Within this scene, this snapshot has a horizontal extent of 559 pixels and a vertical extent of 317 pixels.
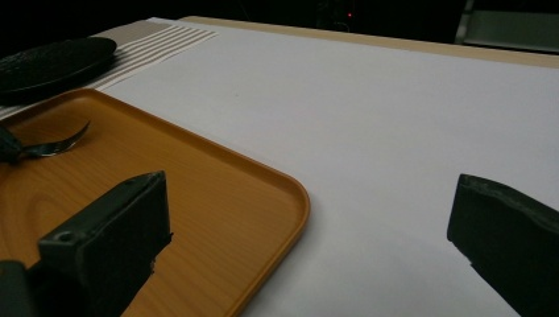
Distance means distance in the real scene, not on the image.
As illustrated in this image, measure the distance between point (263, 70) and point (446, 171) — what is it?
26.0 centimetres

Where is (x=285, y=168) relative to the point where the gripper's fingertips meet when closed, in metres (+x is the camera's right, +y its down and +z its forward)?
(-0.003, -0.001, 0.132)

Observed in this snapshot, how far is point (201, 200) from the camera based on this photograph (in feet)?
0.730

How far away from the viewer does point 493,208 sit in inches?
2.89

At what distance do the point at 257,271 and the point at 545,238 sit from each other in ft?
0.469

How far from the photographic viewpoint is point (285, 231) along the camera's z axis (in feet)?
0.639

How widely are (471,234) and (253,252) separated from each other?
0.132 m

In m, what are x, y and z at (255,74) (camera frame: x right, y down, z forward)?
(-0.031, -0.113, 0.382)

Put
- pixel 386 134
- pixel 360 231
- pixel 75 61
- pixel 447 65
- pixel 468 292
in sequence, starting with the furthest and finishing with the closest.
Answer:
pixel 75 61
pixel 447 65
pixel 386 134
pixel 360 231
pixel 468 292

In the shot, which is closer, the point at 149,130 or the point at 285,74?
the point at 149,130

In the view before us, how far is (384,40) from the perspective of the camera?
421mm

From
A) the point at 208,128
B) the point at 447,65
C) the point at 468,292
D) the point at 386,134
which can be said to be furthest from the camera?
the point at 447,65

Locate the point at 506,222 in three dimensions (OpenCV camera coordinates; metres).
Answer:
(0.057, 0.016, 0.070)

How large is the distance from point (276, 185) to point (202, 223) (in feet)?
0.203

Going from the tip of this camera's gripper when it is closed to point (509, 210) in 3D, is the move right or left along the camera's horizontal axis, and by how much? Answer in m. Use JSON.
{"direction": "right", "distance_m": 0.048}

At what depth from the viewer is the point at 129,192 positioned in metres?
0.073

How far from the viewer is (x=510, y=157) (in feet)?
0.741

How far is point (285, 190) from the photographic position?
21.9 cm

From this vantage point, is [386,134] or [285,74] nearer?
[386,134]

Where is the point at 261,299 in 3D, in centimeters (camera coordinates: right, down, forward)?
(-1.0, 8.1, 16.5)

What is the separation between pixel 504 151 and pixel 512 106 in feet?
0.243

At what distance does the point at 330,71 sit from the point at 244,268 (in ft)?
0.894

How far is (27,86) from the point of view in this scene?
394mm

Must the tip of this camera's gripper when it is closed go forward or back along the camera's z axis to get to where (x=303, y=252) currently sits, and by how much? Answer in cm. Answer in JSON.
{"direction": "forward", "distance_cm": 7.2}

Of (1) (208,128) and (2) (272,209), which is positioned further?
(1) (208,128)

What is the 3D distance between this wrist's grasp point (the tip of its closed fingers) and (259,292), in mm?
92

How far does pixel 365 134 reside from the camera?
267 millimetres
